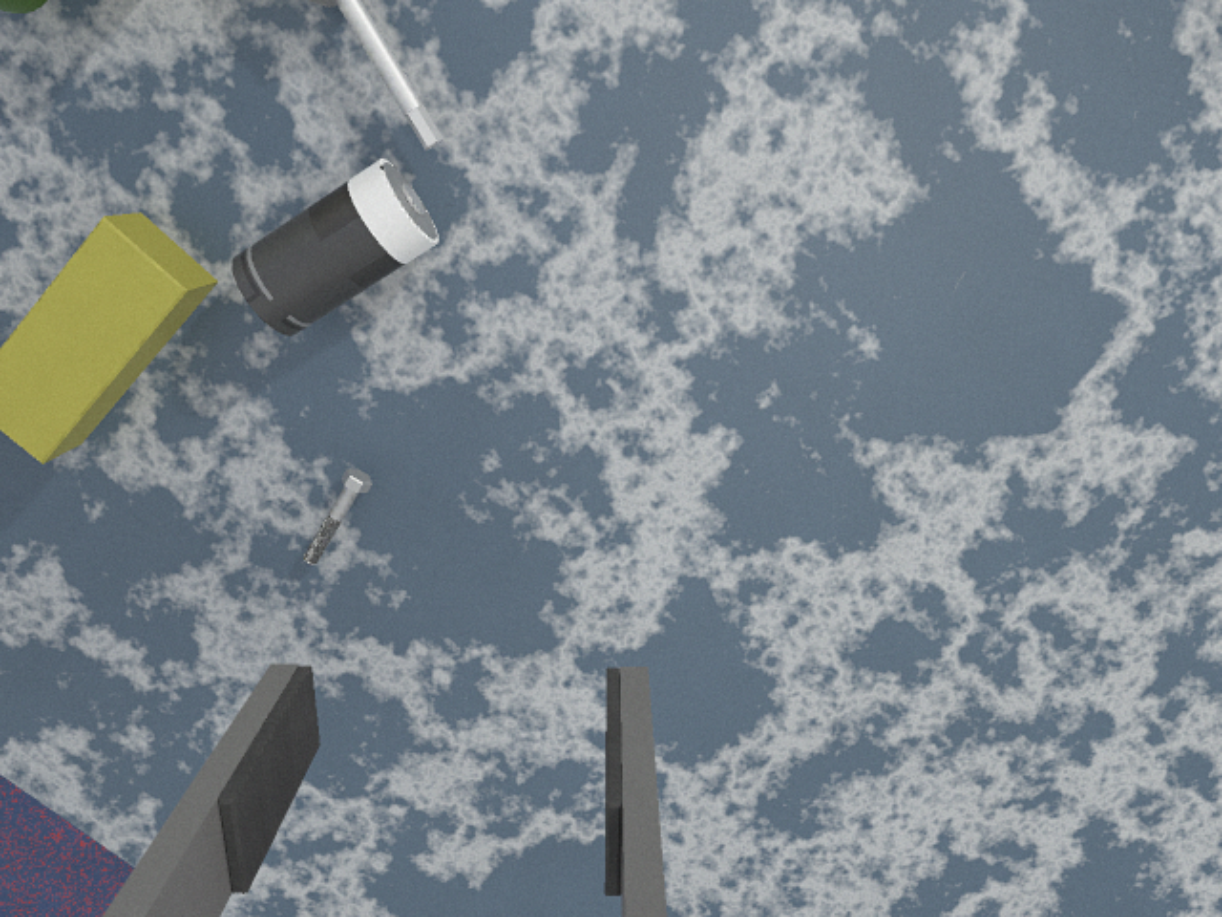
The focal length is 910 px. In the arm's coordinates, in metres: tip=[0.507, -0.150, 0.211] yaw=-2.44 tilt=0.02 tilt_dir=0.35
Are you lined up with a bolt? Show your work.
Bolt: pixel (338, 512)
Going straight down, the gripper lands at: (537, 454)
Error right in the picture ≈ -0.062 m
Error up in the picture ≈ -0.019 m
Picture right, in the arm's axes = (cos(yaw), sin(yaw)) = (cos(-2.44), sin(-2.44)) = (-0.764, -0.645)
Picture up, in the arm's axes = (-sin(yaw), cos(yaw)) = (0.645, -0.764)
Move = error right × picture right + error up × picture up = -0.062 × (-0.764, -0.645) + (-0.019) × (0.645, -0.764) = (0.035, 0.055) m
Target = tip + move = (0.507, -0.150) + (0.035, 0.055) = (0.542, -0.095) m
Distance to move = √(0.035² + 0.055²) = 0.065 m
Lined up (within 0.02 m)? 0.065 ≥ 0.02, so no
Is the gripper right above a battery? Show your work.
Battery: pixel (335, 249)
Going straight down, the gripper lands at: (537, 454)
Error right in the picture ≈ -0.049 m
Error up in the picture ≈ 0.064 m
Picture right, in the arm's axes = (cos(yaw), sin(yaw)) = (cos(-2.44), sin(-2.44)) = (-0.764, -0.645)
Picture up, in the arm's axes = (-sin(yaw), cos(yaw)) = (0.645, -0.764)
Move = error right × picture right + error up × picture up = -0.049 × (-0.764, -0.645) + 0.064 × (0.645, -0.764) = (0.079, -0.017) m
Target = tip + move = (0.507, -0.150) + (0.079, -0.017) = (0.586, -0.167) m
Distance to move = √(0.079² + (-0.017)²) = 0.081 m
Lined up (within 0.02 m)? 0.081 ≥ 0.02, so no
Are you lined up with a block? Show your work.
Block: pixel (94, 333)
Going straight down, the gripper lands at: (537, 454)
Error right in the picture ≈ -0.120 m
Error up in the picture ≈ 0.040 m
Picture right, in the arm's axes = (cos(yaw), sin(yaw)) = (cos(-2.44), sin(-2.44)) = (-0.764, -0.645)
Picture up, in the arm's axes = (-sin(yaw), cos(yaw)) = (0.645, -0.764)
Move = error right × picture right + error up × picture up = -0.120 × (-0.764, -0.645) + 0.040 × (0.645, -0.764) = (0.117, 0.047) m
Target = tip + move = (0.507, -0.150) + (0.117, 0.047) = (0.624, -0.103) m
Distance to move = √(0.117² + 0.047²) = 0.126 m
Lined up (within 0.02 m)? 0.126 ≥ 0.02, so no
